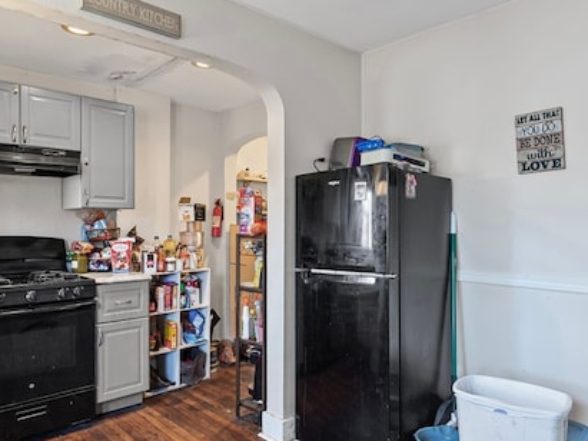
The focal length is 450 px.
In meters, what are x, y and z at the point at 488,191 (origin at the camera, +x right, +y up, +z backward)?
(1.07, 0.16, -2.63)

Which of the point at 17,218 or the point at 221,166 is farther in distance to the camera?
the point at 221,166

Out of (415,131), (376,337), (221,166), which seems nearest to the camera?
(376,337)

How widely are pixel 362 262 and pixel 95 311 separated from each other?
5.89 ft

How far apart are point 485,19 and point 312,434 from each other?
2543 millimetres

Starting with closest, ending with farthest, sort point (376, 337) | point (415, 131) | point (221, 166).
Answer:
1. point (376, 337)
2. point (415, 131)
3. point (221, 166)

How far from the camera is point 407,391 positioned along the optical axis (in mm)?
2307

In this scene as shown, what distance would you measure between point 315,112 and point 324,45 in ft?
1.52

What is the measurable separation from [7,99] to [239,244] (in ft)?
5.95

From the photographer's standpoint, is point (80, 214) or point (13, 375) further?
point (80, 214)

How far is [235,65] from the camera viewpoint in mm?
2454

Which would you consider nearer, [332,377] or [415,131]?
[332,377]

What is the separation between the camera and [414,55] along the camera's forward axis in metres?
2.95

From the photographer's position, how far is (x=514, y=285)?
2.52 meters

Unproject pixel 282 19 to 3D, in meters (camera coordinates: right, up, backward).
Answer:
(-0.08, 1.18, -2.67)

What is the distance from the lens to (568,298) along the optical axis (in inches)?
92.4

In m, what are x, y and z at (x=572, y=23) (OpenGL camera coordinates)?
(1.35, 0.96, -2.38)

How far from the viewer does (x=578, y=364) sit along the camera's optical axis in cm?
230

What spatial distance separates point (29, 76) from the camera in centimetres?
317

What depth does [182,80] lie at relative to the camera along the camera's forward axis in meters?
3.58

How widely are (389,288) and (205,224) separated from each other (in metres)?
2.55

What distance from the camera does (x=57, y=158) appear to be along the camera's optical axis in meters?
2.98

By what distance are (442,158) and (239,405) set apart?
2068mm
